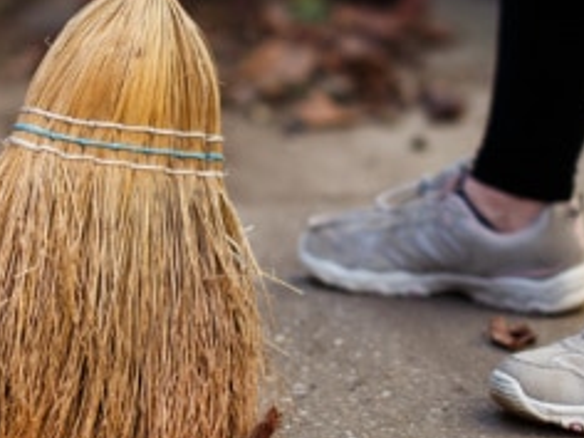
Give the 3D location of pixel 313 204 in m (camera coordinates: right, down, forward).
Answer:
(0.04, -0.03, 2.68)

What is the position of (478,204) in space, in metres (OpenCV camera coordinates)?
(0.27, -0.02, 2.10)

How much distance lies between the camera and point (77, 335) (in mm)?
1507

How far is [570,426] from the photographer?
5.38ft

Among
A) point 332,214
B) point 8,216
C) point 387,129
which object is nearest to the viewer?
point 8,216

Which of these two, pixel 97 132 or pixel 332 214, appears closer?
pixel 97 132

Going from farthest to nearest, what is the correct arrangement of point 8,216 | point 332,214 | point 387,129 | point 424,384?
1. point 387,129
2. point 332,214
3. point 424,384
4. point 8,216

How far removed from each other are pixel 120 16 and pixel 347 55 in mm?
2171

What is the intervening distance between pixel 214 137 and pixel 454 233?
583 mm

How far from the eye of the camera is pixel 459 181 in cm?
214

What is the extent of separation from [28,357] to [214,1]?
320 centimetres

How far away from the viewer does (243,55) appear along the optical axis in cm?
401

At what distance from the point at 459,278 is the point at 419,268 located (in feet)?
0.19

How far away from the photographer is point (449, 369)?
1.87 m

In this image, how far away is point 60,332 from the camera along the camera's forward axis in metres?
1.50

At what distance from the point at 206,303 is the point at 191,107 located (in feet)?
0.71

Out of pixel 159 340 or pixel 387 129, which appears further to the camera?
pixel 387 129

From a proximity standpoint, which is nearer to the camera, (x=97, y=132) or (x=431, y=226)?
(x=97, y=132)

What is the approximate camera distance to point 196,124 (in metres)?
1.59

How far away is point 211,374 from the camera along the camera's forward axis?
155cm

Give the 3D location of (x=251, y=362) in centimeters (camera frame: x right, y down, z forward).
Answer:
(-4, 16, 158)

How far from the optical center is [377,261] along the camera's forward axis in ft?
6.99

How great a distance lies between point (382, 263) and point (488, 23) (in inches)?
105
